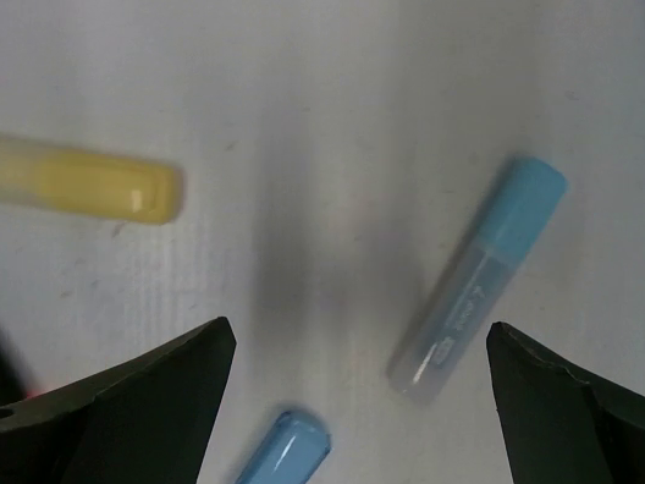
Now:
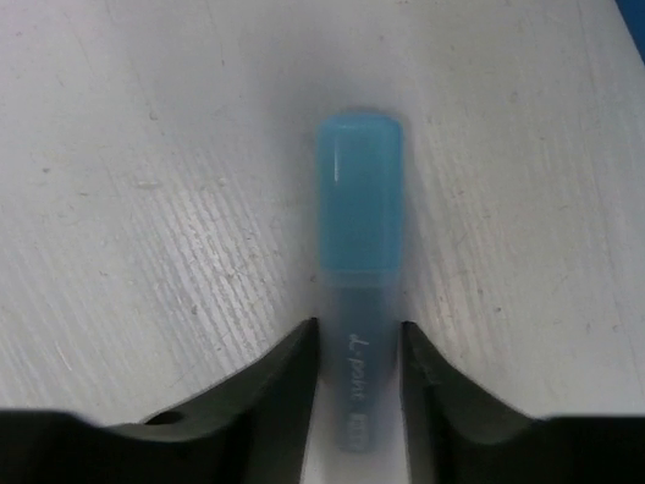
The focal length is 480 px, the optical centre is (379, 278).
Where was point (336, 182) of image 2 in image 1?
[514, 191]
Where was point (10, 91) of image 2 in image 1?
[338, 51]
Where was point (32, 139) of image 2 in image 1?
[335, 84]
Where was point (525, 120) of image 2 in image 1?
[615, 203]
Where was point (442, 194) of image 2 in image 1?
[555, 226]
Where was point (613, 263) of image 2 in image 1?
[629, 309]
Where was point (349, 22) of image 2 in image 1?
[547, 105]
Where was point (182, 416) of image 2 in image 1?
on the gripper
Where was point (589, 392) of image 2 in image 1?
hidden
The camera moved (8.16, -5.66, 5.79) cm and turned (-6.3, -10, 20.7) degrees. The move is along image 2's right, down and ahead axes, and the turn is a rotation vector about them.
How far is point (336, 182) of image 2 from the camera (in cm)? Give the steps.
In image 1: (514, 191)
Lens distortion: small
Corrected for the turn = (514, 191) rotated by (6.3, 10, -20.7) degrees = (560, 66)
Disparity in x = 560 - 336 = 224 px
Pixels from centre = 560 - 379 = 181 px
Depth = (focal length * move right - pixels from centre * move ahead) / disparity = (480 * 8.16 - 181 * 5.79) / 224 = (3916.8 - 1047.99) / 224 = 2868.81 / 224 = 12.8 cm
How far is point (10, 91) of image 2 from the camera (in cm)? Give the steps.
In image 1: (338, 51)
Lens distortion: small
Corrected for the turn = (338, 51) rotated by (6.3, 10, -20.7) degrees = (329, 4)
Disparity in x = 329 - 10 = 319 px
Pixels from centre = 329 - 379 = -50 px
Depth = (focal length * move right - pixels from centre * move ahead) / disparity = (480 * 8.16 - (-50) * 5.79) / 319 = (3916.8 - (-289.5)) / 319 = 4206.3 / 319 = 13.2 cm
